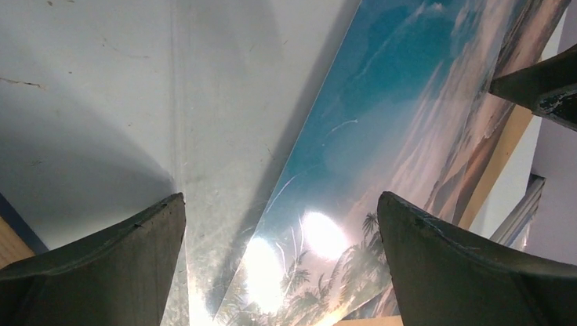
Relative to the camera, the spot at pixel (135, 157) sits at a depth of one hundred thirty-one millimetres.
Of the spot at pixel (440, 252) and the spot at pixel (387, 86), the one farther from the camera is the spot at pixel (387, 86).
The spot at pixel (427, 0) has a depth from the camera of two hundred fourteen millimetres.
The distance between the lens and the spot at pixel (353, 12) is one hundred seventy-eight millimetres.
The range from the camera to the spot at pixel (478, 139) is three hundred fifty millimetres.
